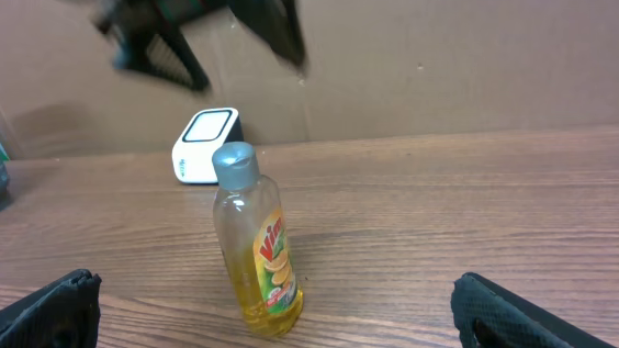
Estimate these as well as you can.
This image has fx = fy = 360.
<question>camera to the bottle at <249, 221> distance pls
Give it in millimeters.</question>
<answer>around 254 millimeters</answer>
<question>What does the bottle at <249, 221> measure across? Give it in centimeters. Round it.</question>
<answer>around 5 centimeters</answer>
